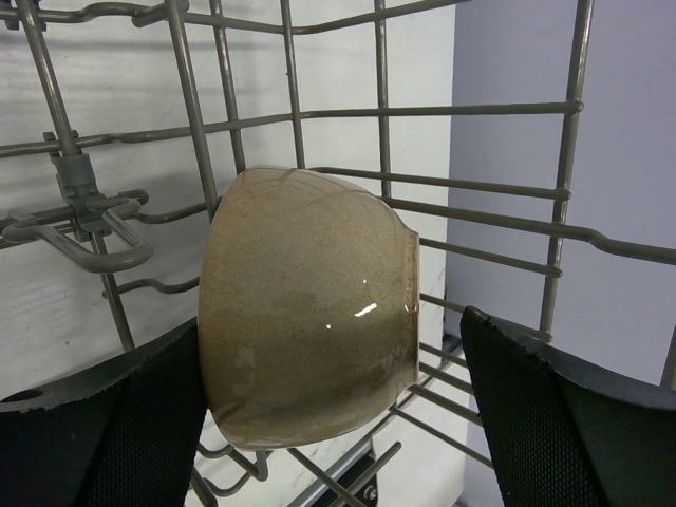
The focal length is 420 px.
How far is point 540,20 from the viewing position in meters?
0.344

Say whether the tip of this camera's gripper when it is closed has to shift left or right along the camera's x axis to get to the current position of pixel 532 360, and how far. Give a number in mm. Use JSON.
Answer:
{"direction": "right", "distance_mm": 44}

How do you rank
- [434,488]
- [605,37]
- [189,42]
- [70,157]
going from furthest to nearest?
[434,488] → [605,37] → [189,42] → [70,157]

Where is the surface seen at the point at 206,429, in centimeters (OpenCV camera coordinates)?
(-8.3, 10.1, 24.6)

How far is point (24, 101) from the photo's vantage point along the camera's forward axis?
0.484 feet

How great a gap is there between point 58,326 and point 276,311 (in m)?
0.119

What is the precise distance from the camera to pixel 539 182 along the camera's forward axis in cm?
39.1

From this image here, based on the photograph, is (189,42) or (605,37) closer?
(189,42)

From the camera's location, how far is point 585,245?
1.254ft

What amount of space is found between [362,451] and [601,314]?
0.264 m

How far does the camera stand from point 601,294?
38.8cm

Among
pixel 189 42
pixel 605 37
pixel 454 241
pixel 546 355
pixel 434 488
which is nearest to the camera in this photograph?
pixel 546 355

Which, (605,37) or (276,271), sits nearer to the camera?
(276,271)

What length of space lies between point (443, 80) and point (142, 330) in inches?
11.94

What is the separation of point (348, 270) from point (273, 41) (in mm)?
165

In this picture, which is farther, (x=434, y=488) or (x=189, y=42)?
(x=434, y=488)

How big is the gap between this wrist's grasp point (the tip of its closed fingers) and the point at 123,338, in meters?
0.100

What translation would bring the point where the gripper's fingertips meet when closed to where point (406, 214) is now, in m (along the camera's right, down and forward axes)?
(0.053, -0.057, 0.209)

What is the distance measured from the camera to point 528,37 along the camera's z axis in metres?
0.354

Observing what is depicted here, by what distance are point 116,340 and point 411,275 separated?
14.6cm

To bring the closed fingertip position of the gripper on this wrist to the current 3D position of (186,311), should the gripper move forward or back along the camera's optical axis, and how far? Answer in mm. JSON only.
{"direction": "forward", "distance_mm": 70}

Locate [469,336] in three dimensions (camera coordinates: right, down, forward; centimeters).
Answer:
(4.1, 2.5, 13.7)

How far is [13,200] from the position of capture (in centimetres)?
15.1

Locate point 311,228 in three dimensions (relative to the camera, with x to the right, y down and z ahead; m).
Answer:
(-0.010, -0.009, 0.120)

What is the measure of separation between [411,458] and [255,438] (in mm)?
412

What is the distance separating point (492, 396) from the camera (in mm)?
116

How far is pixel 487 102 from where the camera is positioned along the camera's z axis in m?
0.393
